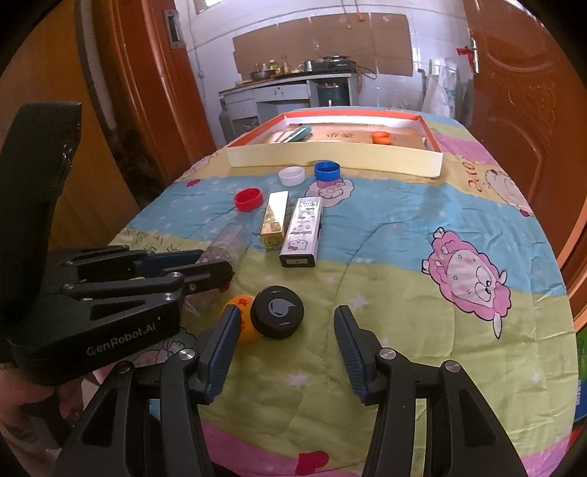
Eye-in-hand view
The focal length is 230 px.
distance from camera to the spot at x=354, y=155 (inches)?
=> 9.7 inches
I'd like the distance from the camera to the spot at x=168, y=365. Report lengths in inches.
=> 2.6 inches
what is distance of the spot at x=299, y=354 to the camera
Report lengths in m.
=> 0.116 meters
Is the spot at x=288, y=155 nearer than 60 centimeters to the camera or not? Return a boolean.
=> true
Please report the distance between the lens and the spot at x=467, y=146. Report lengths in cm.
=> 29.4 centimeters
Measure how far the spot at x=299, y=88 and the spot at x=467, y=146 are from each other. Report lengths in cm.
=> 158.8 centimeters
